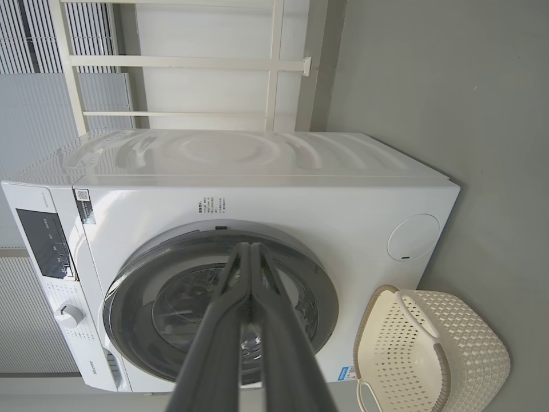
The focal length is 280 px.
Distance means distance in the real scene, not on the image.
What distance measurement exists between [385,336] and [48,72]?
138.8cm

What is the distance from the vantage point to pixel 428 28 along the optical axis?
0.618 metres

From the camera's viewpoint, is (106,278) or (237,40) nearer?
(106,278)

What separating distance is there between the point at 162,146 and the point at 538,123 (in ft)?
2.055

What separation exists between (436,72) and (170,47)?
895 mm

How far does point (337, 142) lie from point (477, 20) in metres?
0.320

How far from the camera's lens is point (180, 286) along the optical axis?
531mm

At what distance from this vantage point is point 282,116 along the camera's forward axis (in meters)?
1.202

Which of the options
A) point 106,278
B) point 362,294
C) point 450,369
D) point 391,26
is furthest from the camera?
point 391,26

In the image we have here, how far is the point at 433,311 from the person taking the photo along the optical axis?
1.535 ft

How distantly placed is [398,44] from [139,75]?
86.6 centimetres

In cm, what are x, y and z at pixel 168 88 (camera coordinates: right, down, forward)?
(-40.8, -45.5, 104.5)

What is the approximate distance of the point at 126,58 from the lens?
895 mm

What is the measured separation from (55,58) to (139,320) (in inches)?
41.11

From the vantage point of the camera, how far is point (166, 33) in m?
0.997

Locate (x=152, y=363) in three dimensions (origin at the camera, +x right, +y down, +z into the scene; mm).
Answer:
(-260, 338, 573)

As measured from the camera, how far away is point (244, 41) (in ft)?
3.469

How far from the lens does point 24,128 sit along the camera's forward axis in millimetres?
1016

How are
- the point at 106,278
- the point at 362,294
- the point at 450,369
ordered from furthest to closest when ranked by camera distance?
1. the point at 362,294
2. the point at 106,278
3. the point at 450,369

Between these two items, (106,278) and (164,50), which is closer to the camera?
(106,278)

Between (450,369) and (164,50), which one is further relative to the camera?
(164,50)

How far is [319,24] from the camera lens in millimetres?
1037

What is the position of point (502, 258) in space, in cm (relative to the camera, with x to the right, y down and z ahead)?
(35.6, 8.3, 47.2)
